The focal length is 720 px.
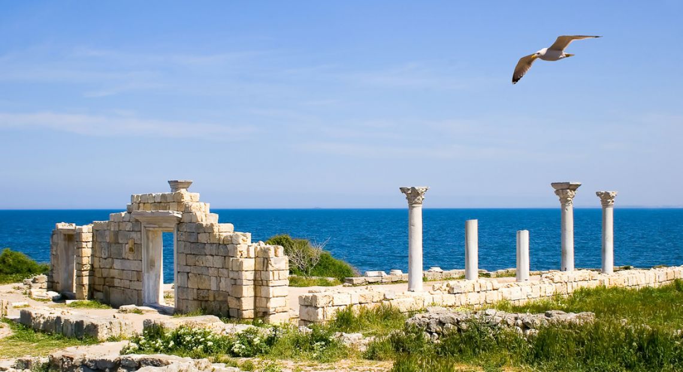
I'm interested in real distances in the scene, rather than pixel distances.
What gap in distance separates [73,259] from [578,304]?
15.9 metres

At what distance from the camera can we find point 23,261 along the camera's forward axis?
29562 mm

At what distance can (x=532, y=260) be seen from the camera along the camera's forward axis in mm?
57562

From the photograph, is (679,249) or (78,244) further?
(679,249)

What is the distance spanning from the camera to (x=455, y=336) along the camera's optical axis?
33.8 feet

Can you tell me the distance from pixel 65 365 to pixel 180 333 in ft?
5.80

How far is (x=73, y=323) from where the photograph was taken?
47.3 ft

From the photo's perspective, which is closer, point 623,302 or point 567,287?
point 623,302

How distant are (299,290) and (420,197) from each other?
561 cm

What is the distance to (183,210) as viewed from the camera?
61.6 ft

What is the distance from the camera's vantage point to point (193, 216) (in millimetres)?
18266

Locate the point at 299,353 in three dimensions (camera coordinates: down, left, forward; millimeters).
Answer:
(2440, 609, 10562)

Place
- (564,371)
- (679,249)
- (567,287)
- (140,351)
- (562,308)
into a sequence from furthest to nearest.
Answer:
(679,249) → (567,287) → (562,308) → (140,351) → (564,371)

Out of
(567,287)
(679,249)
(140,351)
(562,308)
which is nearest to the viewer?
(140,351)

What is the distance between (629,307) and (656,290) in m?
5.80

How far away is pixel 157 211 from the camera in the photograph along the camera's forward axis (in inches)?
757

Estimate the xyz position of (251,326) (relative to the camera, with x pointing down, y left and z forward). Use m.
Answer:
(2.44, 1.56, 12.53)

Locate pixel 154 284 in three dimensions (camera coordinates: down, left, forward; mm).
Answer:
(2732, 5189, 20016)

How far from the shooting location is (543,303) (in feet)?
51.8

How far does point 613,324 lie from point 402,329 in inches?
119

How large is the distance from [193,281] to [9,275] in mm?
13935

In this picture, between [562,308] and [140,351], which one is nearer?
[140,351]

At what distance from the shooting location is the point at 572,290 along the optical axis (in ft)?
65.3
